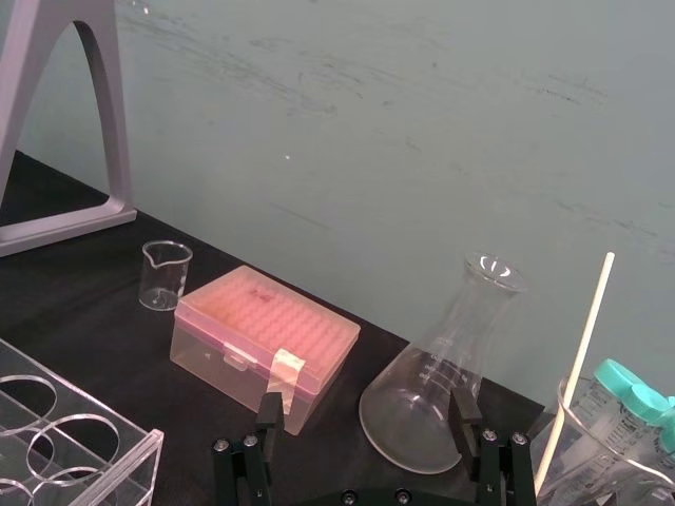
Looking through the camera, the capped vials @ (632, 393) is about 25 centimeters away.
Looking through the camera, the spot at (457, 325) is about 26 centimeters away.
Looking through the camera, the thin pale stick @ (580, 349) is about 28 centimeters away.
